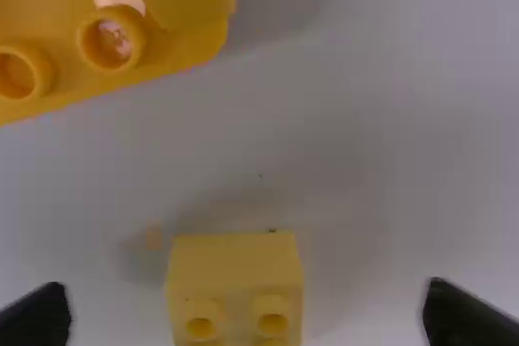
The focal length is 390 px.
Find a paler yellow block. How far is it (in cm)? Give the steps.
Position in the image: (233, 284)
Edges: (169, 309), (302, 303)
Size in pixels = sqrt((302 - 169)^2 + (309 - 303)^2) = 133 px
Physical size: about 2.9 cm
Distance from the camera = focal length * physical size / size in pixels = 390 * 2.9 / 133 = 8.5 cm
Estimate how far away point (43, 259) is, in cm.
10.4
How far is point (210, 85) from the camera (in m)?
0.082
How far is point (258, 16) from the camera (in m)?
0.075
